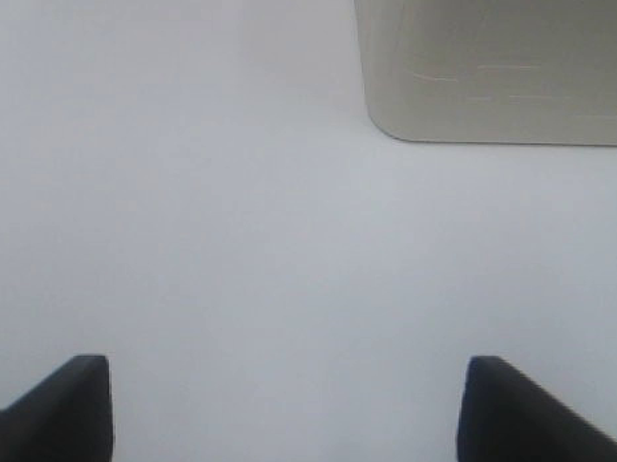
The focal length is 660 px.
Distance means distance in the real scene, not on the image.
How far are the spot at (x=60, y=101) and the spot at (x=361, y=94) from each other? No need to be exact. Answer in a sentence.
Going straight from the spot at (x=60, y=101) to the spot at (x=361, y=94) covers 21 cm.
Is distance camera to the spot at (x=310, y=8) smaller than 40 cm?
No.
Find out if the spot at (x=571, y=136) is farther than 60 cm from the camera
No.
